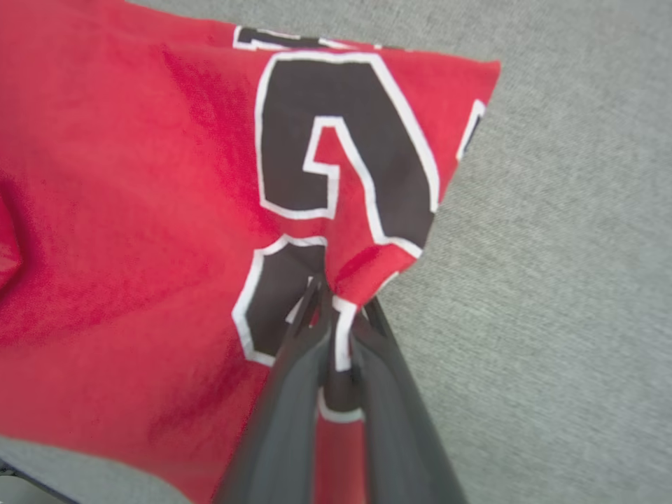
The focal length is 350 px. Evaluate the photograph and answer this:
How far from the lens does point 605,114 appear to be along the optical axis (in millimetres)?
138

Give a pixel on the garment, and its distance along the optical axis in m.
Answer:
[123,175], 0.116 m

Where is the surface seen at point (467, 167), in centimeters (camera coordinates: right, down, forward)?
(5.0, -3.2, 13.1)

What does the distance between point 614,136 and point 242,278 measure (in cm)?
15.5

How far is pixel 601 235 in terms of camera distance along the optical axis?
0.133 metres

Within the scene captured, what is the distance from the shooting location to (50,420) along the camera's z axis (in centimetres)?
11.4

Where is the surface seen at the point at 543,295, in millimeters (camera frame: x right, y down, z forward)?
(78, 16, 130)

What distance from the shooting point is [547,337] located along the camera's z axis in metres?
0.129

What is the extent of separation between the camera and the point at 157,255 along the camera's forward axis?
117mm

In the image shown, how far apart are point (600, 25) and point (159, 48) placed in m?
0.179

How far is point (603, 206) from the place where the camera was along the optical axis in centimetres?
13.4

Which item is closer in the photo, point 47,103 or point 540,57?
point 47,103

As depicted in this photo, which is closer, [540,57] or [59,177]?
[59,177]

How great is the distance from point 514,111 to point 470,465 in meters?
0.135

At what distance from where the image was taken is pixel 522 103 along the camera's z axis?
135 mm

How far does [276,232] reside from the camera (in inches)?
4.56

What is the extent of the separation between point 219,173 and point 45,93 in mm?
71
